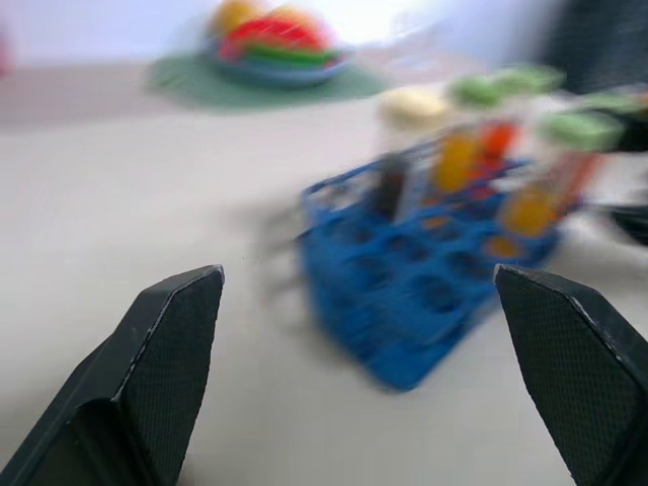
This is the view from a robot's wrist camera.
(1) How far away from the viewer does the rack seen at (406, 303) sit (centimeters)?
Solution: about 20.1 cm
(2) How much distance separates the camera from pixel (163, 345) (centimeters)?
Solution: about 6.8 cm
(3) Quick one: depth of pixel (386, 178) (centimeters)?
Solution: about 24.1 cm
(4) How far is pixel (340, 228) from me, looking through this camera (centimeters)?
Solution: about 24.7 cm
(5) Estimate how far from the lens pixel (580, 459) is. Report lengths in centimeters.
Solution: about 6.9 cm
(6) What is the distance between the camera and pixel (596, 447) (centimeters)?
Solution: about 6.5 cm
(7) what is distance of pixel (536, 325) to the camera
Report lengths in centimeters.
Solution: about 8.4 cm
